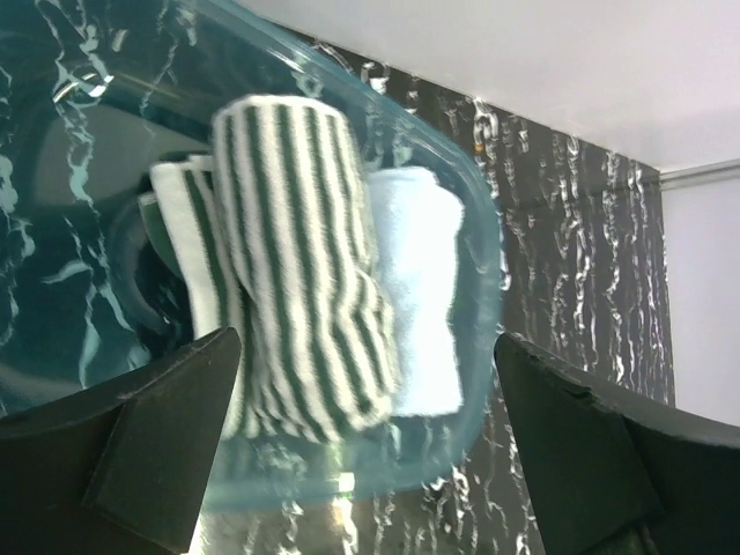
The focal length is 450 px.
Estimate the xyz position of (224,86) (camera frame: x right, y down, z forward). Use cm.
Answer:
(-10.0, -13.4, 30.6)

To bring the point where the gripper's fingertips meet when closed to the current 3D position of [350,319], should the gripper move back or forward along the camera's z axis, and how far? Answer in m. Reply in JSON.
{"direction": "forward", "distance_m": 0.099}

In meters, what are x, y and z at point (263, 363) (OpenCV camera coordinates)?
(-0.060, 0.045, 0.250)

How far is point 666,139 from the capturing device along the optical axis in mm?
699

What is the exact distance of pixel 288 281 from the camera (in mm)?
235

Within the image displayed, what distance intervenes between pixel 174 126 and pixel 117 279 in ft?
0.34

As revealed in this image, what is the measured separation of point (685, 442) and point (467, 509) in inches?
18.02

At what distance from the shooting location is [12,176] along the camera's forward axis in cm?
22.9

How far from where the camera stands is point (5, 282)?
0.741 feet

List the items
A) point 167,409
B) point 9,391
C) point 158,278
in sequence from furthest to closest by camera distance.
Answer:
point 158,278 > point 9,391 > point 167,409

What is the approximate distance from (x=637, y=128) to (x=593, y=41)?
1.006 feet

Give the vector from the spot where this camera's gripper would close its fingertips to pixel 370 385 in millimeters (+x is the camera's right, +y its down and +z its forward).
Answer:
(1, 38, 100)

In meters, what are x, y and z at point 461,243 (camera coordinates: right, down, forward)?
(0.071, -0.030, 0.356)

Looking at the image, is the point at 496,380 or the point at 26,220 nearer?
the point at 26,220

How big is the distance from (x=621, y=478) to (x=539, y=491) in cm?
4.0

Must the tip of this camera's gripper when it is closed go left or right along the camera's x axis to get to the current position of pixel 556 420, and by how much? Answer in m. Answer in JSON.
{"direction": "right", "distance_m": 0.044}

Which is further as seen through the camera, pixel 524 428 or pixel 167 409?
pixel 524 428

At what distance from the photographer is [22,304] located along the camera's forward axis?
0.23 meters

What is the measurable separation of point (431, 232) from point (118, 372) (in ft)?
0.74

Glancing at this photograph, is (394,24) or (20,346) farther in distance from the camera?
(394,24)

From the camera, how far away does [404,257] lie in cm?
31.9

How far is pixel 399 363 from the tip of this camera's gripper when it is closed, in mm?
172

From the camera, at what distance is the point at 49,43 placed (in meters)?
0.24

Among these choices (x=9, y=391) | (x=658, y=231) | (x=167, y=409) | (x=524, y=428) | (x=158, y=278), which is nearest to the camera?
(x=167, y=409)

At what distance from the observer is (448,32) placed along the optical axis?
14.74 inches

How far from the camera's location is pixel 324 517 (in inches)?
13.72
